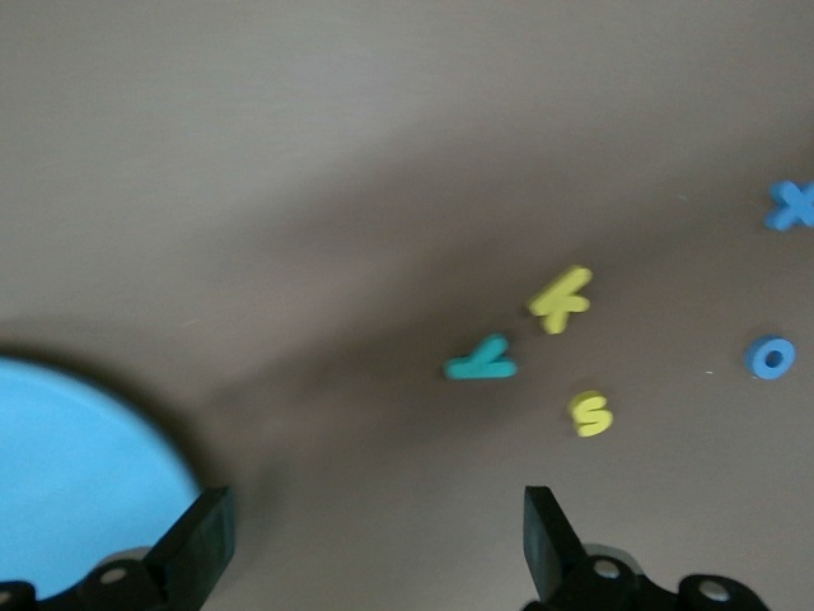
Prompt: Is the blue plate at (94, 484) beyond where the jaws end up after a 4.9cm advance along their pointing direction? Reply YES or NO.
Response: YES

Prompt: How much do the fingers need to go left or right to get in line with the blue plate at (94, 484)? (Unit: centimetres)
Response: 15.7 left

